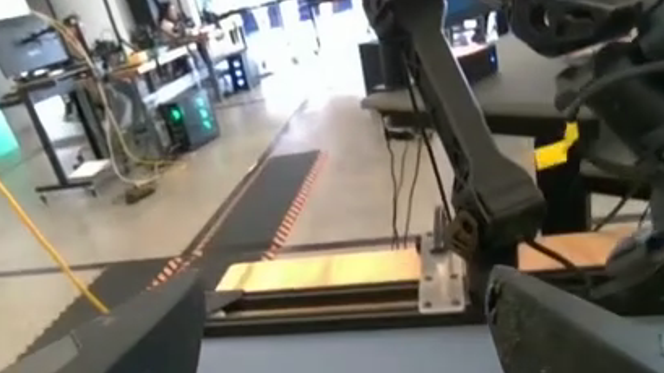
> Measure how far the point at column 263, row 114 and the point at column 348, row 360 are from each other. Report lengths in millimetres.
Looks like 4741 millimetres.
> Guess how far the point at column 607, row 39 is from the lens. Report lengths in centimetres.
37.4 centimetres from the camera.
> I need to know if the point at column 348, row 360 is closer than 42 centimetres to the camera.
nope
